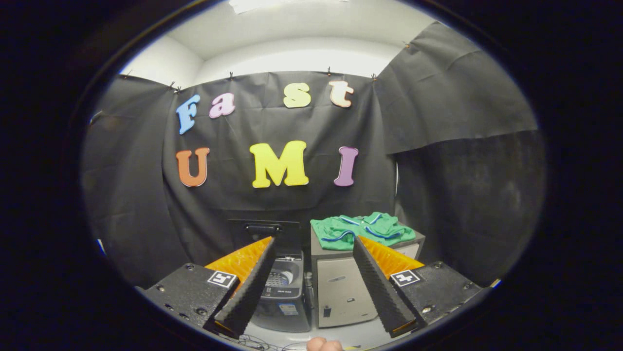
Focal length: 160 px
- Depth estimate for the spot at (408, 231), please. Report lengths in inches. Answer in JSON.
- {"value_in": 16.9}
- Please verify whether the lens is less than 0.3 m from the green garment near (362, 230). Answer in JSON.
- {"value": false}
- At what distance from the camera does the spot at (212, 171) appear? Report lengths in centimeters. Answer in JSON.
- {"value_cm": 91.6}
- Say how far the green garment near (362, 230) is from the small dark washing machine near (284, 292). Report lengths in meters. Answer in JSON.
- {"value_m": 0.428}
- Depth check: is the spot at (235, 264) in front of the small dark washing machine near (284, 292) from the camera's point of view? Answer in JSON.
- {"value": true}
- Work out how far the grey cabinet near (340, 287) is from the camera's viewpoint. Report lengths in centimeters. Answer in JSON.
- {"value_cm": 42.4}
